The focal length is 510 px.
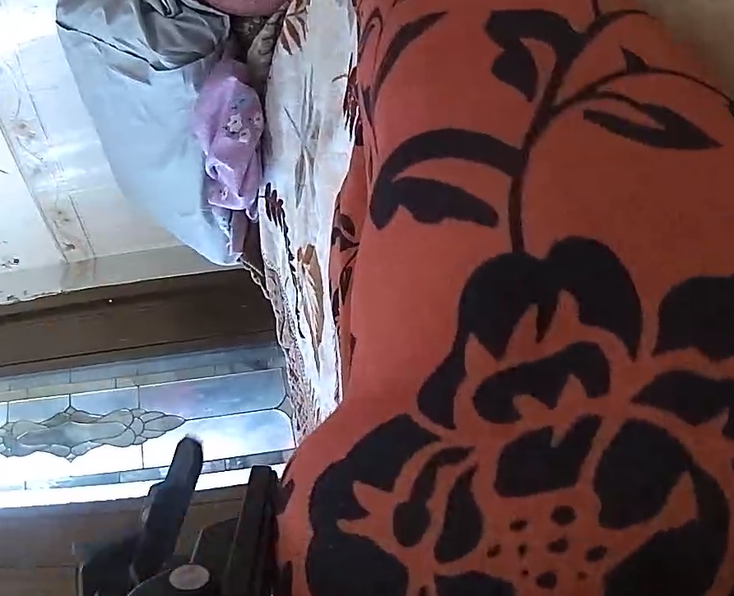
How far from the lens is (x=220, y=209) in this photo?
31.15 inches

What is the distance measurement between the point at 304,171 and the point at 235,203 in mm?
190

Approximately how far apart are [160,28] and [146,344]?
0.861 meters

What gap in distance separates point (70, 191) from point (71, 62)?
41.9 cm

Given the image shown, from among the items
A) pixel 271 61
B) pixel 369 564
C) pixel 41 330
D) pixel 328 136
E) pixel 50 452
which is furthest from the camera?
pixel 41 330

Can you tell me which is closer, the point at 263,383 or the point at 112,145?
the point at 112,145

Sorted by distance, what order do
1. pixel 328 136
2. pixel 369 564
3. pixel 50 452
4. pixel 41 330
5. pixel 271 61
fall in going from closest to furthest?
pixel 369 564, pixel 328 136, pixel 271 61, pixel 50 452, pixel 41 330

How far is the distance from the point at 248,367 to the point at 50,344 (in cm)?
55.0

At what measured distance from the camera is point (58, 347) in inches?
45.67

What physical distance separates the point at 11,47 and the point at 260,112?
575 millimetres

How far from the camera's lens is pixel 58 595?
81.2cm

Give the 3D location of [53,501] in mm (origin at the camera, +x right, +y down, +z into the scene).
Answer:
(-730, 470, 952)

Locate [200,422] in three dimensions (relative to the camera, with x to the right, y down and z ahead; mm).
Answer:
(-399, 298, 1148)

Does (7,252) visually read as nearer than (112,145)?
No

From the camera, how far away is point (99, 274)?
127.2 centimetres

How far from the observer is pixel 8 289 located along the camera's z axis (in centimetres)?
119.1

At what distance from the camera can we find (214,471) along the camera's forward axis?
108.0cm

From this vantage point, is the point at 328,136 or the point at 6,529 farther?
the point at 6,529

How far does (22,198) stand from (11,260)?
26.6 centimetres

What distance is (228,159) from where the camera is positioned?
645 millimetres

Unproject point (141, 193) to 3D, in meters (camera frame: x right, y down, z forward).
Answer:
(-0.471, -0.230, 0.983)

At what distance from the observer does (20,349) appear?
1130mm

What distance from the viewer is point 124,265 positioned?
129.7cm
